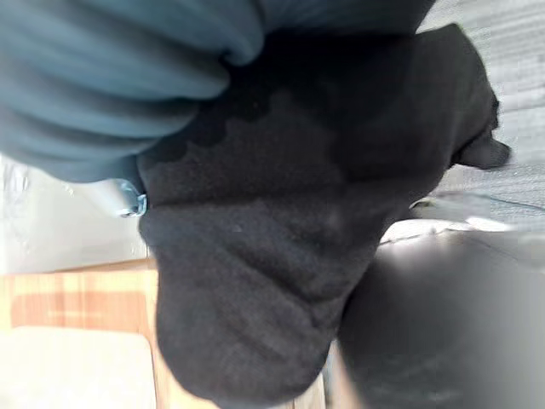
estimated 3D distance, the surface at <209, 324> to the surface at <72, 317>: 14.4 in
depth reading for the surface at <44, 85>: 1.9 in
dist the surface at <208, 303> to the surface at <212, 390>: 1.5 in
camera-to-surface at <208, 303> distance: 2.9 in
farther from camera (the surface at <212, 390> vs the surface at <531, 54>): the surface at <531, 54>
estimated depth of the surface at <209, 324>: 2.9 in
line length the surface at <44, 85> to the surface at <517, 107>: 32.0 in
